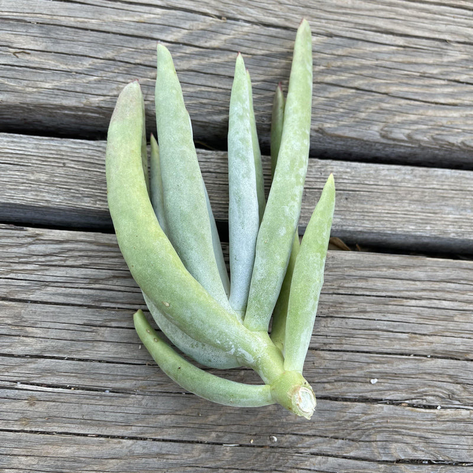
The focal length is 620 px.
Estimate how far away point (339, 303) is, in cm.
28.6
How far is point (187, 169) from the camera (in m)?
0.24
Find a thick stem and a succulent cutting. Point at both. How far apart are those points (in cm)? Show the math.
Thick stem: pixel (294, 394), depth ~ 21.7 cm
Succulent cutting: pixel (195, 245), depth ~ 23.3 cm
Gap in the image plane ~ 6.2 cm
Depth gap = 23.3 - 21.7 = 1.6 cm
Distance = sqrt(gap in the image plane**2 + depth gap**2) = sqrt(6.2**2 + 1.6**2) = 6.4 cm
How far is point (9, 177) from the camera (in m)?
0.28
